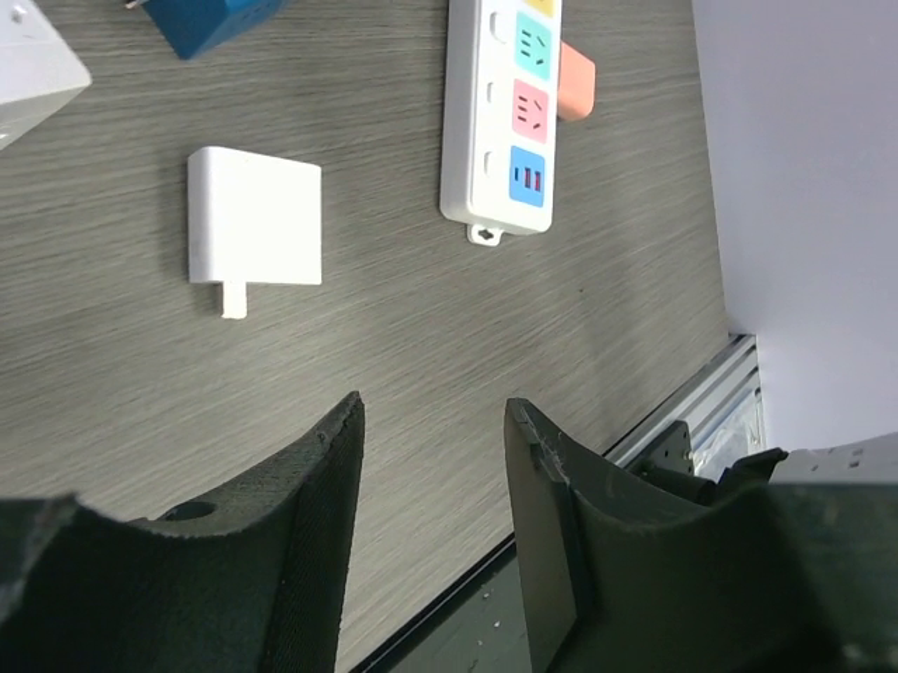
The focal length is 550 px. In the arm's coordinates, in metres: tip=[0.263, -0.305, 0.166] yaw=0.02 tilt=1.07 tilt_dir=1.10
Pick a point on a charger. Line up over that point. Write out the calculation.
Charger: pixel (254, 204)
Where the gripper would land: (232, 378)
Offset right in the picture ≈ -0.003 m
Offset up in the picture ≈ 0.077 m
Picture right, in the arm's axes = (cos(yaw), sin(yaw)) = (cos(0.02), sin(0.02)) = (1.000, 0.020)
Picture up, in the arm's axes = (-sin(yaw), cos(yaw)) = (-0.020, 1.000)
Move = offset right * picture right + offset up * picture up = -0.003 * (1.000, 0.020) + 0.077 * (-0.020, 1.000) = (-0.005, 0.077) m
New position = tip + move = (0.263, -0.305) + (-0.005, 0.077) = (0.258, -0.228) m
Distance to move = sqrt((-0.005)^2 + 0.077^2) = 0.077 m
Lined up to begin with (within 0.02 m)? 0.077 >= 0.02, so no
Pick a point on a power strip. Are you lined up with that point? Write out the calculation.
Power strip: pixel (503, 52)
Where the gripper would land: (232, 378)
Offset right in the picture ≈ 0.146 m
Offset up in the picture ≈ 0.193 m
Picture right, in the arm's axes = (cos(yaw), sin(yaw)) = (cos(0.02), sin(0.02)) = (1.000, 0.020)
Picture up, in the arm's axes = (-sin(yaw), cos(yaw)) = (-0.020, 1.000)
Move = offset right * picture right + offset up * picture up = 0.146 * (1.000, 0.020) + 0.193 * (-0.020, 1.000) = (0.142, 0.196) m
New position = tip + move = (0.263, -0.305) + (0.142, 0.196) = (0.405, -0.109) m
Distance to move = sqrt(0.142^2 + 0.196^2) = 0.242 m
Lined up (within 0.02 m)? 0.242 >= 0.02, so no
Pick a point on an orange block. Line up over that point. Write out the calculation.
Orange block: pixel (578, 70)
Where the gripper would land: (232, 378)
Offset right in the picture ≈ 0.226 m
Offset up in the picture ≈ 0.210 m
Picture right, in the arm's axes = (cos(yaw), sin(yaw)) = (cos(0.02), sin(0.02)) = (1.000, 0.020)
Picture up, in the arm's axes = (-sin(yaw), cos(yaw)) = (-0.020, 1.000)
Move = offset right * picture right + offset up * picture up = 0.226 * (1.000, 0.020) + 0.210 * (-0.020, 1.000) = (0.222, 0.215) m
New position = tip + move = (0.263, -0.305) + (0.222, 0.215) = (0.485, -0.090) m
Distance to move = sqrt(0.222^2 + 0.215^2) = 0.309 m
Lined up to begin with (within 0.02 m)? 0.309 >= 0.02, so no
